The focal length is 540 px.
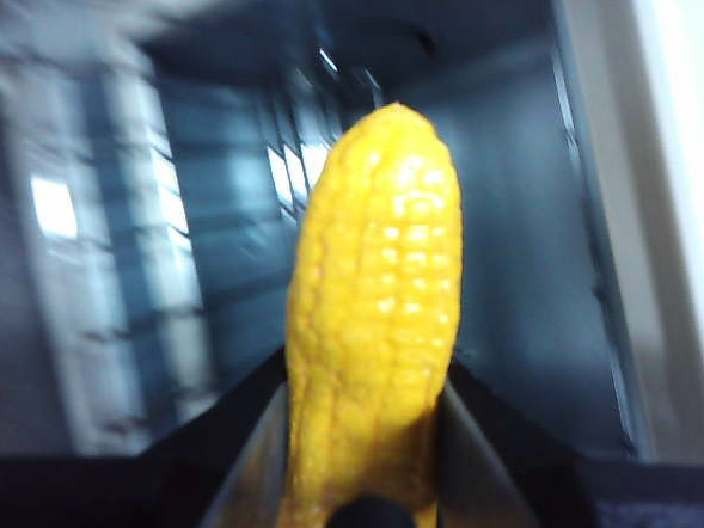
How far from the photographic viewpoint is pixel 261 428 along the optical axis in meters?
0.092

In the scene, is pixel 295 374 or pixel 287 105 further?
pixel 287 105

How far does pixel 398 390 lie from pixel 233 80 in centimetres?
18.3

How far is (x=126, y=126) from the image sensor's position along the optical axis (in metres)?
0.202

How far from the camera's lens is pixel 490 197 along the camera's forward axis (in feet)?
0.968

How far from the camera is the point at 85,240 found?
0.652 ft

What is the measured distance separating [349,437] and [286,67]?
185 millimetres

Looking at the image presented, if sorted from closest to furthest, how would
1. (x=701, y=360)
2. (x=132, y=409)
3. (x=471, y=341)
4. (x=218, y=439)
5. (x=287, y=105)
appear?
(x=218, y=439) → (x=701, y=360) → (x=132, y=409) → (x=287, y=105) → (x=471, y=341)

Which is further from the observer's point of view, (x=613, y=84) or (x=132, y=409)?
(x=132, y=409)

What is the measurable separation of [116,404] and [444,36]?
0.205 m

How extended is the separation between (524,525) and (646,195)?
0.235ft

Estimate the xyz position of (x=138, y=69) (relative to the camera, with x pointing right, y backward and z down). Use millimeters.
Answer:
(-79, -201, -72)

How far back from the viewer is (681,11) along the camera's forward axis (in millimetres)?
103

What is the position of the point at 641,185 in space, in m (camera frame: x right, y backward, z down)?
(0.059, -0.110, -0.016)

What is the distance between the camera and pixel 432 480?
0.341 ft

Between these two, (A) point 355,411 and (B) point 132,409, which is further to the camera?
(B) point 132,409

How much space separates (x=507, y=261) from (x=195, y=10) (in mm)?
199

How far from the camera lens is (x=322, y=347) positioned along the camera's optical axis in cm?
9.9

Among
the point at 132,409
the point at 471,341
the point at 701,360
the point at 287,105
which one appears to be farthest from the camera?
the point at 471,341

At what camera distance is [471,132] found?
0.958 feet

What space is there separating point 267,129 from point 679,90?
0.643 feet

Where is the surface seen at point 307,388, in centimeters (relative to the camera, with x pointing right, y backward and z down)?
(-0.8, -10.1, 2.3)

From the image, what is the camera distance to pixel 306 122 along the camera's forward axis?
10.96 inches
